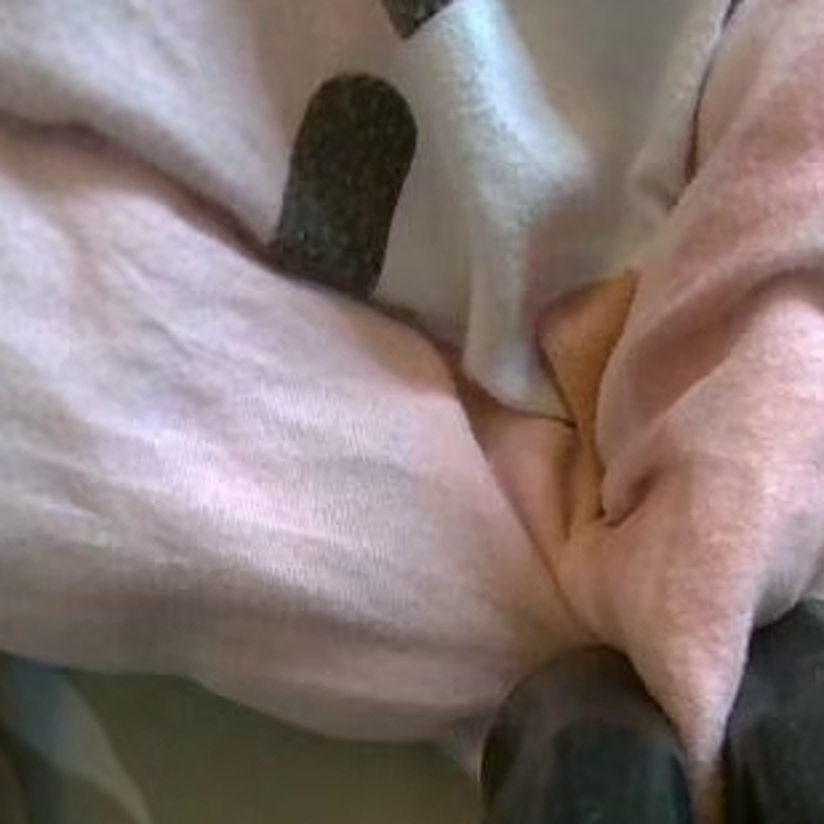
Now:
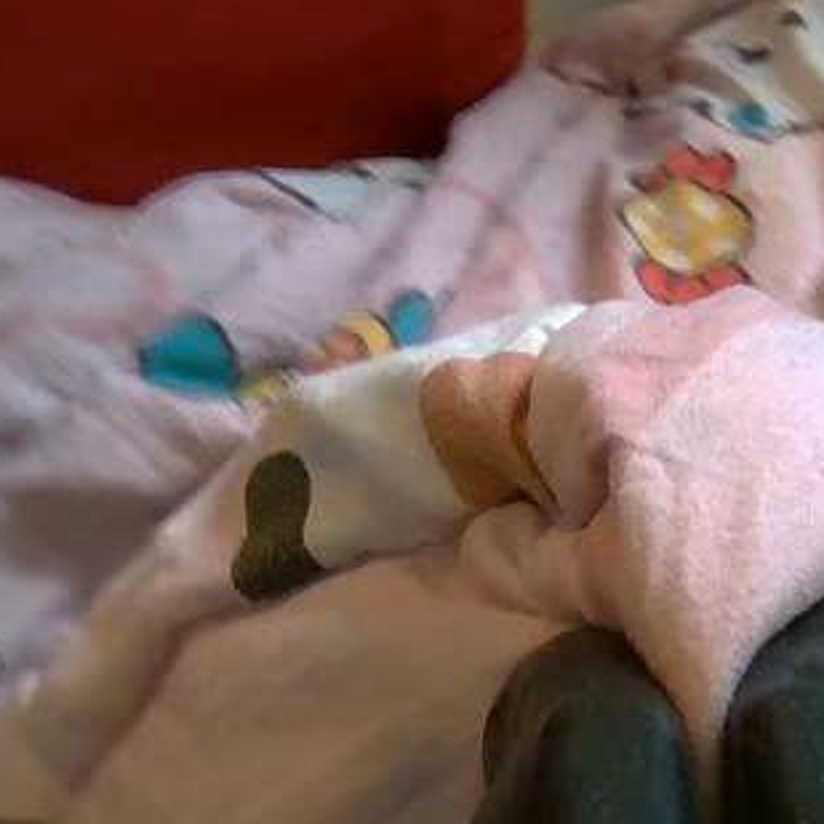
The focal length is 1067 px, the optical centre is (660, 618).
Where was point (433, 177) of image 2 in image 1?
out of view
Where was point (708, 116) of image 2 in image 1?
out of view
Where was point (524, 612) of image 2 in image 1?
moved
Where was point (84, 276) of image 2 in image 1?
out of view
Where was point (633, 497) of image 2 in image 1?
moved
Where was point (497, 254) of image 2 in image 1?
out of view
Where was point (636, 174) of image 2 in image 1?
out of view
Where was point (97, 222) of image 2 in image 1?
out of view
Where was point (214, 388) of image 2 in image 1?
out of view
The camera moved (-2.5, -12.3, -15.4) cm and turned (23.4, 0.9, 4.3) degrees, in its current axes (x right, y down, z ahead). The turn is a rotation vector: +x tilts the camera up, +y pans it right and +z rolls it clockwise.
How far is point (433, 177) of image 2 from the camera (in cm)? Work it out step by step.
Match in image 1: out of view, so can't triangulate
Estimated depth ≈ 54.5 cm
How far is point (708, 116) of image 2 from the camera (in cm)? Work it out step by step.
Match in image 1: out of view, so can't triangulate
Estimated depth ≈ 61.7 cm
